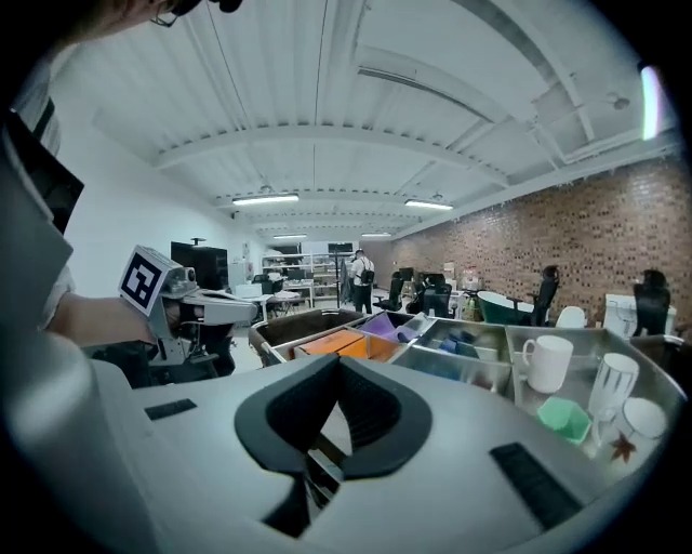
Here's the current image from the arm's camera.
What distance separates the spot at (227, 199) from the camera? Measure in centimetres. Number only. 290
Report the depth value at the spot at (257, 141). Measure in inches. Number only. 55
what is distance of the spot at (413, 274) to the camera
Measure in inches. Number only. 215
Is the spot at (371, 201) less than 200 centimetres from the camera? No.
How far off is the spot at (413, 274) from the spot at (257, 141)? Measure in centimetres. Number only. 555
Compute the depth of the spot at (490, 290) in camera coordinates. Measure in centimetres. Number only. 273
